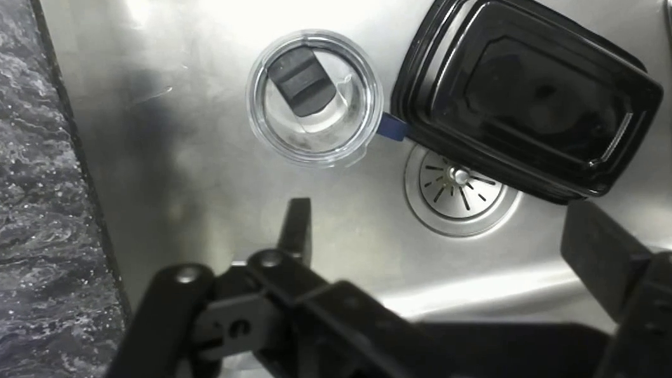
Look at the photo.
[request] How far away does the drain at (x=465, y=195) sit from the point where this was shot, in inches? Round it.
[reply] Approximately 18 inches.
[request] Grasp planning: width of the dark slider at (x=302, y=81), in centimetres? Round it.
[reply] It's about 3 centimetres across.
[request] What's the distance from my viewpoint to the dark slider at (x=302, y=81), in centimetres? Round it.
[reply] That's 30 centimetres.
